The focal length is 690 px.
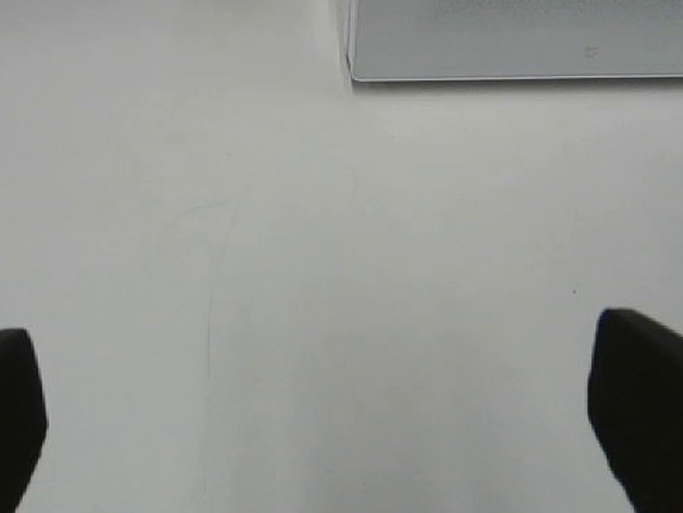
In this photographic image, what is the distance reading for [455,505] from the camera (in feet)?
1.172

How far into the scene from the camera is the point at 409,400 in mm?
389

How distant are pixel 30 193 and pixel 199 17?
0.227m

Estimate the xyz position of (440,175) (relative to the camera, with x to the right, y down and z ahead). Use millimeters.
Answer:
(70, -57, 490)

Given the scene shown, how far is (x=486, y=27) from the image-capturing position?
0.499 m

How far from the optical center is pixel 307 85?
54.5 cm

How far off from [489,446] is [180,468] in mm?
160

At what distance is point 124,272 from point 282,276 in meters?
0.099

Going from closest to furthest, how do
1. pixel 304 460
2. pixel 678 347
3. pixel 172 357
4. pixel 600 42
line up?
pixel 678 347
pixel 304 460
pixel 172 357
pixel 600 42

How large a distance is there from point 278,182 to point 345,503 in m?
0.221

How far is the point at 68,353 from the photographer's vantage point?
39.8 centimetres

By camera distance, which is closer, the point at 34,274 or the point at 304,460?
the point at 304,460

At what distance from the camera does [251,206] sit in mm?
469

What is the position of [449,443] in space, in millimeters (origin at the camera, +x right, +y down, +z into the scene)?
(57, 98, 376)

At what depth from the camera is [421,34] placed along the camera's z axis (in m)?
0.497

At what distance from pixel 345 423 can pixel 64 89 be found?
1.138ft

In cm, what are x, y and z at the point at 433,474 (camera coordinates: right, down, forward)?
(4.6, 11.0, 36.6)

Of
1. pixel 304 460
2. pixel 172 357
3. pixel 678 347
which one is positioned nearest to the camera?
pixel 678 347

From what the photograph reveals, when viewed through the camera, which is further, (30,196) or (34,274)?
(30,196)

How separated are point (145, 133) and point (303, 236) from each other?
6.01 inches

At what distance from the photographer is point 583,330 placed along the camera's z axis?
42.0 cm

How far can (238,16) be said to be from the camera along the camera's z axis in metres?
0.598

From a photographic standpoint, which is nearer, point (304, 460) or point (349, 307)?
point (304, 460)
